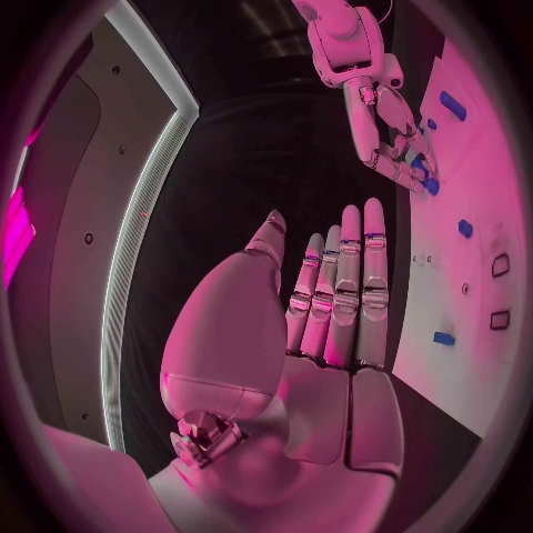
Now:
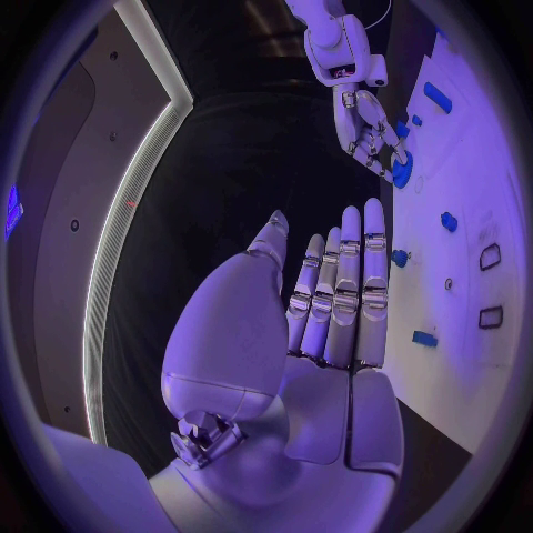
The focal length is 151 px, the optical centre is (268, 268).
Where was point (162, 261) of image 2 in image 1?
[178, 270]
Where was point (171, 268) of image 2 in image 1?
[187, 276]
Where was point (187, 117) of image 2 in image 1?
[193, 124]
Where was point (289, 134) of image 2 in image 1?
[298, 135]
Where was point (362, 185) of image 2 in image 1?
[374, 182]
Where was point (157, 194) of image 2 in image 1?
[168, 204]
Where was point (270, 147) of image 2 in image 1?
[280, 149]
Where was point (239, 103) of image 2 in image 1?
[245, 107]
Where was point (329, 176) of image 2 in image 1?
[341, 175]
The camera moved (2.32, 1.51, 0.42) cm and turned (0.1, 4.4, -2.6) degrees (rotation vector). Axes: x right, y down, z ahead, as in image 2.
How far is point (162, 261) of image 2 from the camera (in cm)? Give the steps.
In image 1: (178, 270)
Lens distortion: too large to triangulate
Depth ≈ 74.6 cm
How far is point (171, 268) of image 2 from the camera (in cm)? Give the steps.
In image 1: (187, 276)
Lens distortion: too large to triangulate
Depth ≈ 72.6 cm
